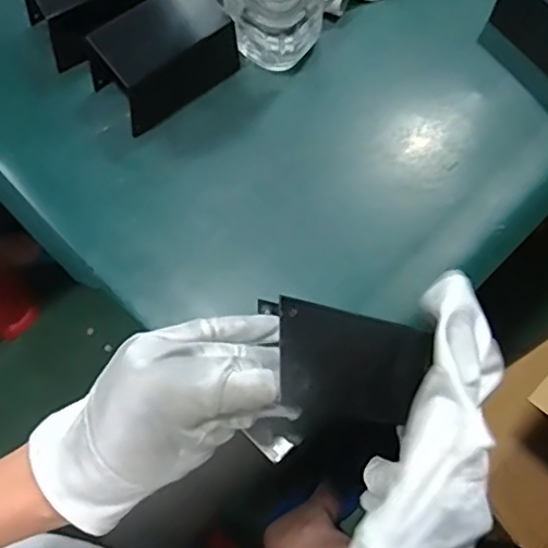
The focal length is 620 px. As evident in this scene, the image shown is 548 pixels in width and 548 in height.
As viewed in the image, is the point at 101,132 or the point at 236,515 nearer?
the point at 101,132

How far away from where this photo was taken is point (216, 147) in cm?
49.7

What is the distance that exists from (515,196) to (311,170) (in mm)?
166

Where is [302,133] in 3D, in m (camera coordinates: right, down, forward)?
(0.023, -0.112, 0.497)

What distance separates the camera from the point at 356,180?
490mm

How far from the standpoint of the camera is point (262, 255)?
485 millimetres

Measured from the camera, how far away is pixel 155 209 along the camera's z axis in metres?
0.489

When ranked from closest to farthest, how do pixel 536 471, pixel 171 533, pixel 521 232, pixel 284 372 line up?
pixel 284 372
pixel 521 232
pixel 171 533
pixel 536 471

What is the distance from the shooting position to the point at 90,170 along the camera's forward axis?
498mm

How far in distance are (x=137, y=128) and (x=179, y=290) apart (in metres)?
0.131

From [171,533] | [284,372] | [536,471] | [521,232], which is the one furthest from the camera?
[536,471]

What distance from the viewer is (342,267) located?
1.572 feet

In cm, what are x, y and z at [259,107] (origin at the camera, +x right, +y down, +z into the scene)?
(-1.1, -13.4, 50.5)

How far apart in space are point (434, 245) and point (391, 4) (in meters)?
0.221

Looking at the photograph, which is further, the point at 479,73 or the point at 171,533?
the point at 171,533

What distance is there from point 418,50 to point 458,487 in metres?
0.372

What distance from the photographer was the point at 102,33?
463mm

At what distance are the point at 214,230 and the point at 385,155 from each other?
14.9cm

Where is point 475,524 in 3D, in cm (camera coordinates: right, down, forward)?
(9.6, 11.9, 28.8)

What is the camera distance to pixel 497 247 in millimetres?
477

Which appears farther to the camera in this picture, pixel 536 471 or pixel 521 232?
pixel 536 471

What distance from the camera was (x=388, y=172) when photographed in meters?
0.492

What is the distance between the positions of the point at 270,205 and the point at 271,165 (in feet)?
0.105
